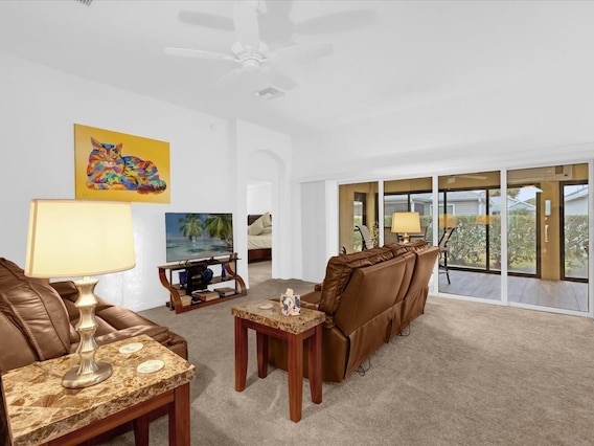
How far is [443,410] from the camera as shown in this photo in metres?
2.04

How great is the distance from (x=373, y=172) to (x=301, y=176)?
5.13 ft

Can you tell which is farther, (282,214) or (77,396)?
(282,214)

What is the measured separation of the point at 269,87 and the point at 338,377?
3.36 metres

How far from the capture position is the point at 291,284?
19.4 ft

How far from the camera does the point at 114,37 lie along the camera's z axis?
2.86 m

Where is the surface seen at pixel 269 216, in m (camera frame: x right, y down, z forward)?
(-0.89, -0.22, 9.70)

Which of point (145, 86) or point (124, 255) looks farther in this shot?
point (145, 86)

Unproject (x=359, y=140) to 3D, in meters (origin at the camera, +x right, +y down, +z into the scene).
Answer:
(1.10, -1.46, 5.53)

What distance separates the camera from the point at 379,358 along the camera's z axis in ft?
9.01

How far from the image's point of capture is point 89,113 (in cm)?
371

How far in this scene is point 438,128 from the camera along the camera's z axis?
188 inches

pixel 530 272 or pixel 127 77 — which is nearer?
pixel 127 77

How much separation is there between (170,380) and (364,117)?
5153 millimetres

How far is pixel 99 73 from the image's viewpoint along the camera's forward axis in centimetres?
356

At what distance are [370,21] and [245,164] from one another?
125 inches

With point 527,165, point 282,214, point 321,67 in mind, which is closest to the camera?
point 321,67

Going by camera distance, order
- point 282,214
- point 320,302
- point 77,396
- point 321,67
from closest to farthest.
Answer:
point 77,396 < point 320,302 < point 321,67 < point 282,214

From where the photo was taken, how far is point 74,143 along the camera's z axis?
11.7ft

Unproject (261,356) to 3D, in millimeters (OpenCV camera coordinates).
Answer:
(-275, 1031, 2375)

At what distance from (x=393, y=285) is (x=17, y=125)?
4.15 meters

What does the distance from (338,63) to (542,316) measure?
3.94m

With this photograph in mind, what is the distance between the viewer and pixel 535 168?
432cm
